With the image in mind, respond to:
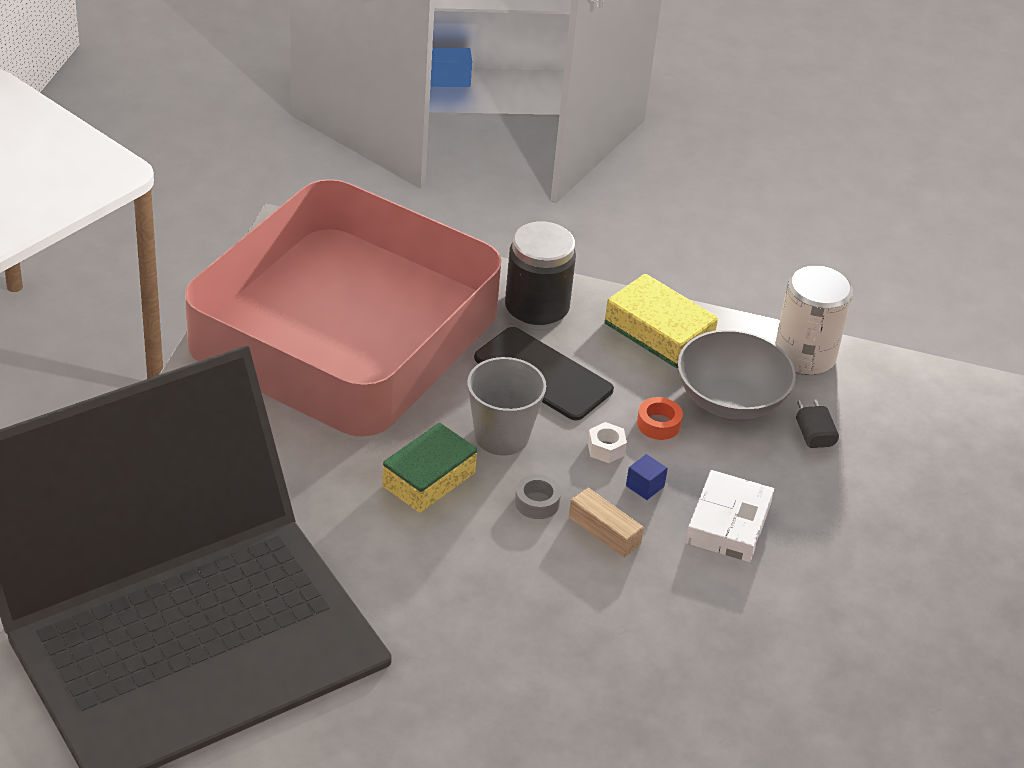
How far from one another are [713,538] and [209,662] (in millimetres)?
537

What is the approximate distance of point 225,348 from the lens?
2.177m

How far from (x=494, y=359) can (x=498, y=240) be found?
5.267ft

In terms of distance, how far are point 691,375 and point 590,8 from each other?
149.7cm

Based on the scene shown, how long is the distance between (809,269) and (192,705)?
871 mm

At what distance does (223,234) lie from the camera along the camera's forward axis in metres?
3.679

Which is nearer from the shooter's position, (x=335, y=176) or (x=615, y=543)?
(x=615, y=543)

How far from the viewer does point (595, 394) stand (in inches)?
87.15

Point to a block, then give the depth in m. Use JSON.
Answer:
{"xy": [606, 522], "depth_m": 2.040}

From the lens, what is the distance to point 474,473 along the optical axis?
6.953 ft

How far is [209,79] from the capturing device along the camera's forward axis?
4050 mm

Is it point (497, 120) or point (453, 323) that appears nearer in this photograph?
point (453, 323)

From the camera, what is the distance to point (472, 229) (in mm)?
3744

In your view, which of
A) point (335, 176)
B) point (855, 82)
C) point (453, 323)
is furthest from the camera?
point (855, 82)

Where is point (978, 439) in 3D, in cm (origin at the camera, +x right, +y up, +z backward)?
(52.8, -6.3, -221.6)

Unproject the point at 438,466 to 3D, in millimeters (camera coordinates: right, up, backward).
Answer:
(-78, -87, -2069)

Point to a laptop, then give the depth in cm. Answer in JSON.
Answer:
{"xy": [166, 570], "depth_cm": 197.0}

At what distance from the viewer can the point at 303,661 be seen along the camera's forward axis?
74.69 inches

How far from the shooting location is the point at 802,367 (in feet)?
7.428
